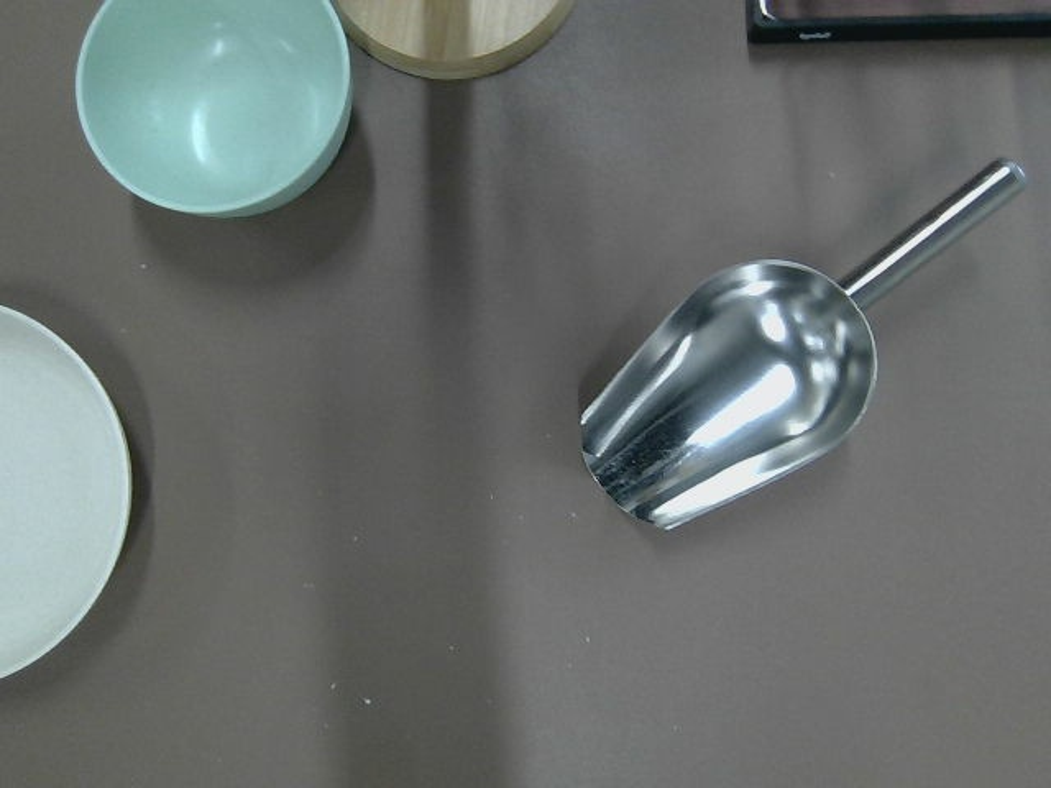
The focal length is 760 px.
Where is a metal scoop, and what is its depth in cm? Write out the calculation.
Position in the image: (739, 411)
Edges: (771, 260), (859, 419)
Size in the image = √((859 − 771)² + (419 − 260)²) = 182 px
Actual size ≈ 8.6 cm
Distance from the camera = focal length × actual size / size in the image = 760 × 8.6 / 182 = 35.9 cm
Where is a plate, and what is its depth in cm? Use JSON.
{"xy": [43, 493], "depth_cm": 40.8}
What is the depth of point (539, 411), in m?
0.400
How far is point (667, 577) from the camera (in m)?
0.389
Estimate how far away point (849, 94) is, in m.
0.405
